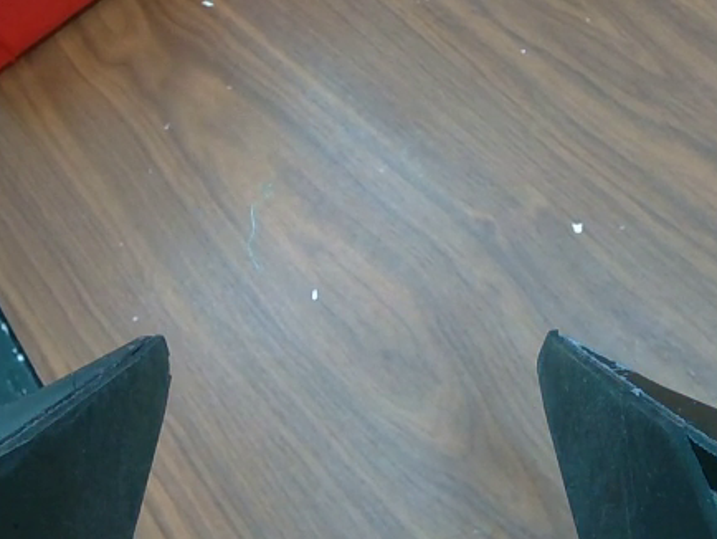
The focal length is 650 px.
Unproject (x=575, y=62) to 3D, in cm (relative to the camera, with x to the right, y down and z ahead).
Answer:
(11.6, -11.1, 34.6)

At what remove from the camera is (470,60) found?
363 millimetres

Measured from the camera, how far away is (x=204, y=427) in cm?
35.1

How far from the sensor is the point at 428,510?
0.311m

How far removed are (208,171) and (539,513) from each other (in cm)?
26.1

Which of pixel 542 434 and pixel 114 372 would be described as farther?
pixel 542 434

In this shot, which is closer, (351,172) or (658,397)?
(658,397)

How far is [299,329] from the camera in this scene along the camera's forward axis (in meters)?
0.350

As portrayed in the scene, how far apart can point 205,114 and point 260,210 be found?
7.7 cm

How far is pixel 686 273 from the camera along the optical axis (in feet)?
1.002

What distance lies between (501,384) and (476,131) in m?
0.135

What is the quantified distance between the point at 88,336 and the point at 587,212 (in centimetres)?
29.0

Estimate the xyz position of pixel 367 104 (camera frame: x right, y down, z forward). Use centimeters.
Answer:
(0.5, -9.4, 37.3)

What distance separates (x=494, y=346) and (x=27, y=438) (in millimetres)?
260

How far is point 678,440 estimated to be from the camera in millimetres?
86

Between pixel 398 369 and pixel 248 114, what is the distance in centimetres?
17.9

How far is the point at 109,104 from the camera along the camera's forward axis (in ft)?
1.391

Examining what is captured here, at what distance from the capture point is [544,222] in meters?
0.330

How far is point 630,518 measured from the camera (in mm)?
101

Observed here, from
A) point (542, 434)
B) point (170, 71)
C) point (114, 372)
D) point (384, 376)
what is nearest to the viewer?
point (114, 372)

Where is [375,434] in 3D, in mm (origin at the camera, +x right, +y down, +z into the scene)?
(9, 83, 327)

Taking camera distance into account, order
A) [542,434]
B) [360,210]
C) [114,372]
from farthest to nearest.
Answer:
[360,210]
[542,434]
[114,372]

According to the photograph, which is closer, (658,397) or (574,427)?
(658,397)
